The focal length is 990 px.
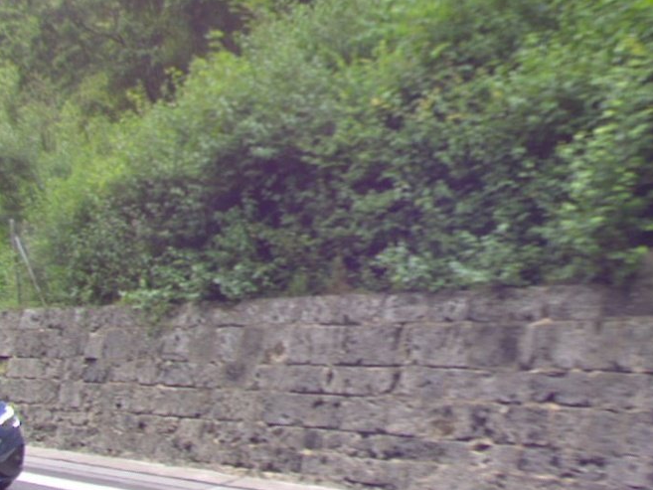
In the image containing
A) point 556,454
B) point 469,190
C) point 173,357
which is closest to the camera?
point 556,454

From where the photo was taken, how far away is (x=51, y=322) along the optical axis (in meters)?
13.2

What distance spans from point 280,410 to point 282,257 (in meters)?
2.21

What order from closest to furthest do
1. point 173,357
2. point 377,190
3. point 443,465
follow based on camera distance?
point 443,465
point 377,190
point 173,357

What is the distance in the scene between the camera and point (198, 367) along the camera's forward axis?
10.6 metres

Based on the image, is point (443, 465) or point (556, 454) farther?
point (443, 465)

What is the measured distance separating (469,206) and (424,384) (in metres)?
1.55

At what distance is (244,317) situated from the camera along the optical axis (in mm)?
10294

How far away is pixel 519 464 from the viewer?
24.2 ft

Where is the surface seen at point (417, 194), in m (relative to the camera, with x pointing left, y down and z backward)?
(-0.84, -0.45, -9.06)

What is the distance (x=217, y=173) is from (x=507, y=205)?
12.1 ft

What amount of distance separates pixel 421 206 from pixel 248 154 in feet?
7.73

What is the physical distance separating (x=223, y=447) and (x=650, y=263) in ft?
15.7

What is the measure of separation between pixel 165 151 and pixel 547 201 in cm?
500

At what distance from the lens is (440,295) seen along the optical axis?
8553mm

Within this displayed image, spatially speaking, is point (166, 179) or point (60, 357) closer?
point (166, 179)

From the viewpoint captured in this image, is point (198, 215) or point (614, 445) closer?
point (614, 445)

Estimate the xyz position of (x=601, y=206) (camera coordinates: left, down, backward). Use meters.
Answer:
(-2.29, -0.31, -8.12)

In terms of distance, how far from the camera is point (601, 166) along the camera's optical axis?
7550 millimetres

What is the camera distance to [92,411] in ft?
38.6

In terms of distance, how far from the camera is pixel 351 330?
9.13 meters

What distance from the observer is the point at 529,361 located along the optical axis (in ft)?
24.9

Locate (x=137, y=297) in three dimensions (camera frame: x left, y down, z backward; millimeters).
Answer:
(2171, 603, -11725)
